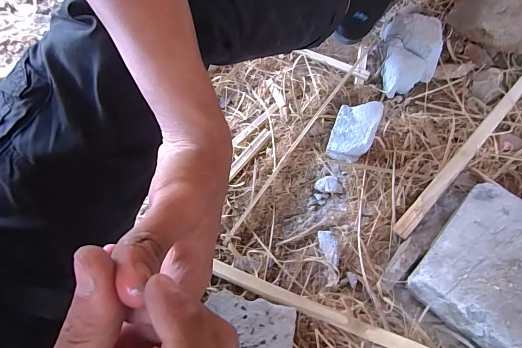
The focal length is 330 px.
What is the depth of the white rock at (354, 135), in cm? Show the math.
Edge pixels: (370, 101), (348, 162)
Actual size: about 11.6 cm
Size in the image = sqrt((370 - 348)^2 + (162 - 101)^2) = 65 px
Distance = focal length * actual size / size in the image = 330 * 11.6 / 65 = 58.9 cm
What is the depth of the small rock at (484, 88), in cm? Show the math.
Edge pixels: (487, 68), (487, 104)
Actual size: about 7.4 cm
Size in the image = 104 - 68 = 36 px
Distance = focal length * actual size / size in the image = 330 * 7.4 / 36 = 67.8 cm
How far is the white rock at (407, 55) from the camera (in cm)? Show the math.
Edge pixels: (404, 12), (404, 94)
Actual size: about 17.9 cm
Size in the image = 94 - 12 = 82 px
Distance = focal length * actual size / size in the image = 330 * 17.9 / 82 = 72.0 cm
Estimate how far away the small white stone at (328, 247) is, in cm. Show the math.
Edge pixels: (330, 230), (333, 267)
Actual size: about 5.9 cm
Size in the image = sqrt((333 - 330)^2 + (267 - 230)^2) = 37 px
Distance = focal length * actual size / size in the image = 330 * 5.9 / 37 = 52.6 cm
